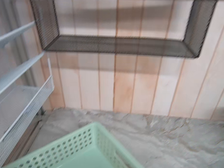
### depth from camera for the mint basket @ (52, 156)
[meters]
0.374 m

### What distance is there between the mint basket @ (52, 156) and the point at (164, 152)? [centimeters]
30.7 cm

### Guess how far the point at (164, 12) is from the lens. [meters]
0.461 m

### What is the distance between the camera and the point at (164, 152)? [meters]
0.448 m

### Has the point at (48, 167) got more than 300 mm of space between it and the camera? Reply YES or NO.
YES

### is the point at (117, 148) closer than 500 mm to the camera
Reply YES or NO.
YES

